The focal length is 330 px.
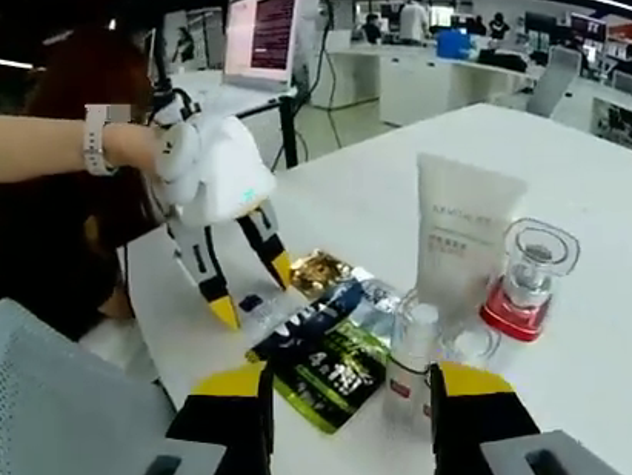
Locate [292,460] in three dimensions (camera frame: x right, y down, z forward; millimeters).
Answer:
(-22, 167, 202)

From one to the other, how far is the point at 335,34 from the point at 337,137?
1.32 metres

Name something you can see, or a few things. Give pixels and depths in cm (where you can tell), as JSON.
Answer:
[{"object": "red-based glass bottle", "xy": [526, 277]}, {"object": "white tube", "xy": [462, 239], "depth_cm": 16.2}, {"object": "small white bottle", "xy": [411, 362], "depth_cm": 16.9}, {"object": "lit monitor", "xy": [262, 23], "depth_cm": 60.8}]

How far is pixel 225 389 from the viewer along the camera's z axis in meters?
0.09

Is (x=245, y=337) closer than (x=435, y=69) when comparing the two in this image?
Yes

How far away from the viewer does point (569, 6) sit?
274.1cm

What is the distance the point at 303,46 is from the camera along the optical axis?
346.8 centimetres

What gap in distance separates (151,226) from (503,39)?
18.751 ft

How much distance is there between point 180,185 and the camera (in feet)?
0.60

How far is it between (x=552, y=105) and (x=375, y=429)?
2.02 meters

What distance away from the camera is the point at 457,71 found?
2.18 m

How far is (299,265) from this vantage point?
0.39 meters

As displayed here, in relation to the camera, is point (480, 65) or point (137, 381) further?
point (480, 65)

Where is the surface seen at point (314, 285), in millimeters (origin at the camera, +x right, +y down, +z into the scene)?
(-2, 52, 355)

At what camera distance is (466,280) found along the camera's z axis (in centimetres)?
17.0

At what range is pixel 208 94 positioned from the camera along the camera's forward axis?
70.7 centimetres

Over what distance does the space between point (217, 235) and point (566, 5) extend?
5.60m

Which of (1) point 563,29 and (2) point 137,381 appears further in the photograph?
(1) point 563,29
